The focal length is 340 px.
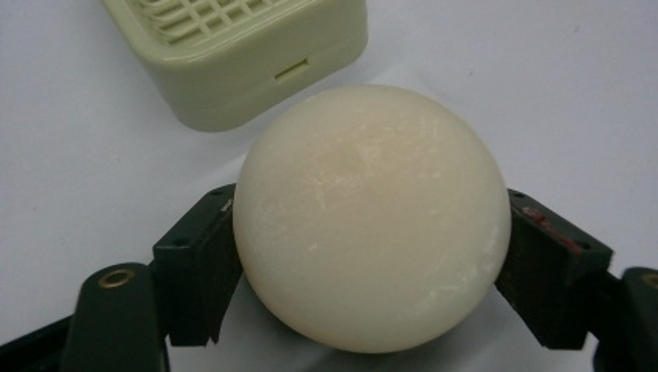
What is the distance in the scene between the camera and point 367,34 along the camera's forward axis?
13.2 centimetres

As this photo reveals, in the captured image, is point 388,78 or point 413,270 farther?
point 388,78

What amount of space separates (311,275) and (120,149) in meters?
0.098

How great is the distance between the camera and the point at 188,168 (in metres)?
0.119

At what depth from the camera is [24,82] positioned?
0.453ft

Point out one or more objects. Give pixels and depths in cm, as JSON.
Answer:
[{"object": "round cream-white soap bar", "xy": [371, 217], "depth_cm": 6.9}]

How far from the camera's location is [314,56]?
12.0cm

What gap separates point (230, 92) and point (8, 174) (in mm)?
89

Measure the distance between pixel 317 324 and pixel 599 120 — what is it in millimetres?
124

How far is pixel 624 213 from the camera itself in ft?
0.350

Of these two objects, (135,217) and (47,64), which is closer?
(135,217)

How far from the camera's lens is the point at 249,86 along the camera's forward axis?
0.371ft

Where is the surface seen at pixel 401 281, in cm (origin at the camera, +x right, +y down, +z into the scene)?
(1.4, 1.8, 6.5)

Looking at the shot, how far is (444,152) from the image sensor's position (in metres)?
0.073

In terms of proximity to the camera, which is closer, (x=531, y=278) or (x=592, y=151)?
(x=531, y=278)

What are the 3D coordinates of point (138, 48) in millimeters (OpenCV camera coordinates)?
(-57, -41, 101)

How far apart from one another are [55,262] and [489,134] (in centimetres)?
15.2

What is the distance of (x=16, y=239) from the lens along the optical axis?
4.39 inches
